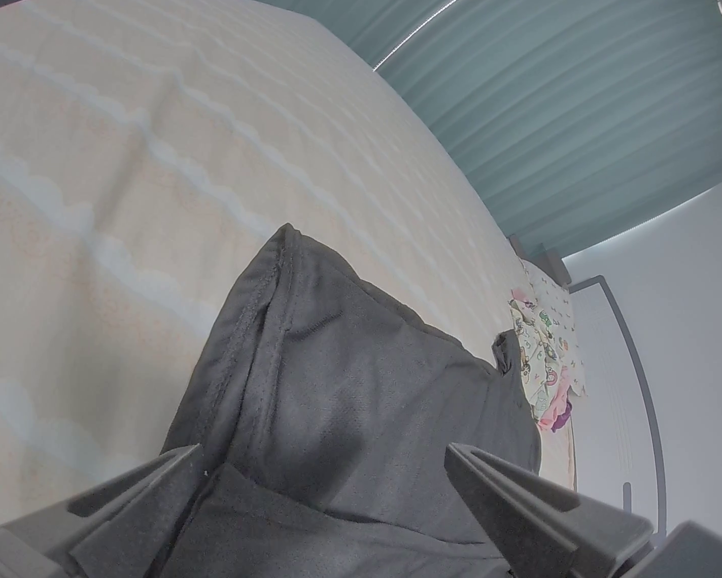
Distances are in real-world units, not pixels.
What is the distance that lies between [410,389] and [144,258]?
184 millimetres

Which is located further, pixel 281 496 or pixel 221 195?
pixel 221 195

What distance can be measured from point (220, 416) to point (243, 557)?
0.211 feet

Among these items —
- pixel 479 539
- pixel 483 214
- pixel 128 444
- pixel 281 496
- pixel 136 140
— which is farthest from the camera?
pixel 483 214

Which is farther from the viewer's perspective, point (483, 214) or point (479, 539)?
point (483, 214)

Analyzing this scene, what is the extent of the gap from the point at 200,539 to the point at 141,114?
246mm

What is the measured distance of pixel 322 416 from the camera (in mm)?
131

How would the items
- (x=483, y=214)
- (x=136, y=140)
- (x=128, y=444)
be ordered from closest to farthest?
(x=128, y=444) < (x=136, y=140) < (x=483, y=214)

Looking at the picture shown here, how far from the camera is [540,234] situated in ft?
5.618

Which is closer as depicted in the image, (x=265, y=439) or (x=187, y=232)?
(x=265, y=439)

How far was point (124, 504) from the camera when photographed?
0.113ft

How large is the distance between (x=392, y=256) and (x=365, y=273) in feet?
0.205

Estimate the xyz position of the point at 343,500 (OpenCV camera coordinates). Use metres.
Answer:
(-0.006, 0.115, 0.116)

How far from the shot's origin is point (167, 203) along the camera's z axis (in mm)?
121

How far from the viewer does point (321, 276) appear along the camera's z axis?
16.6 centimetres

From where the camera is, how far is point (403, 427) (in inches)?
6.99

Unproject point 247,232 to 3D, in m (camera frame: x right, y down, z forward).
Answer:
(-0.070, -0.037, 0.156)

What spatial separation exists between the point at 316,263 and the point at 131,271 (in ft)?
0.344

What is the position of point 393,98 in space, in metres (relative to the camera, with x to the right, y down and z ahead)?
(0.133, -0.672, 0.838)

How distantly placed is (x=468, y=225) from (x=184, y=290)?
67.8 centimetres

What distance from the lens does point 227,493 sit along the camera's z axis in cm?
8.3

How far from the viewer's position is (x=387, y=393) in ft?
0.545

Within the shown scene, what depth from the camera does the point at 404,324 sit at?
217 mm
